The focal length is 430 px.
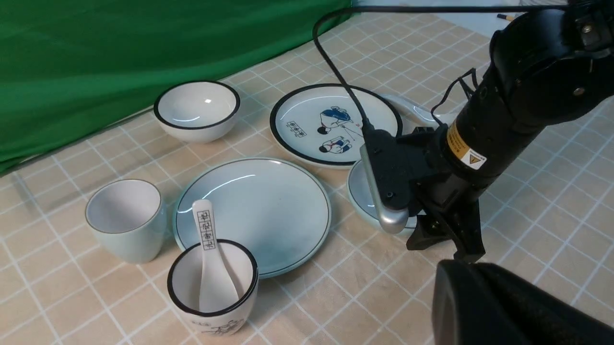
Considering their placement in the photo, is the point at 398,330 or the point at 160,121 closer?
the point at 398,330

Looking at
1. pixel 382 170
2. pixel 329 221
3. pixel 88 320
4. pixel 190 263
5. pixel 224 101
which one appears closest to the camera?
pixel 382 170

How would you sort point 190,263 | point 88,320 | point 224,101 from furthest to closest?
1. point 224,101
2. point 88,320
3. point 190,263

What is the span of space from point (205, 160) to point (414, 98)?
1.153 ft

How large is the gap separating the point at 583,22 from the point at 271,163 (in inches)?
14.68

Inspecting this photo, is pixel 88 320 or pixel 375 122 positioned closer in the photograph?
pixel 88 320

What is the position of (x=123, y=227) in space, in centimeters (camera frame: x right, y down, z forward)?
(-19.7, 5.3, 46.2)

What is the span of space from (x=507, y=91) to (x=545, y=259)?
0.285 metres

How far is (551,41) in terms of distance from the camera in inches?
10.39

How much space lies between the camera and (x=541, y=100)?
0.277m

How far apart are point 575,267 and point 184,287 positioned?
1.371ft

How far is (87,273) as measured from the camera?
45.6cm

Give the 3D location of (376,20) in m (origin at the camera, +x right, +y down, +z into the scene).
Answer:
(0.139, -0.322, 0.887)

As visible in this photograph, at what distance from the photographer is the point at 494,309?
0.089m

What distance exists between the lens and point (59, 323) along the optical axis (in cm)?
41.7

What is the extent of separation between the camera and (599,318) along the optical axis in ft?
1.445

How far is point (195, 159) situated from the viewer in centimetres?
58.2

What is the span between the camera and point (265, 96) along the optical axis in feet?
2.267

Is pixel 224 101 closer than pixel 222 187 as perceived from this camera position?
No

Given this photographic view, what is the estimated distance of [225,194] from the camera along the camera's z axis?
0.531 metres

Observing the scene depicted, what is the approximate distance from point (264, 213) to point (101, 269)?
183 millimetres

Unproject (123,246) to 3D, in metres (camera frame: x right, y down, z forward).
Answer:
(-0.180, 0.067, 0.422)

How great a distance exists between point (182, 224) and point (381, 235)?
0.750 feet
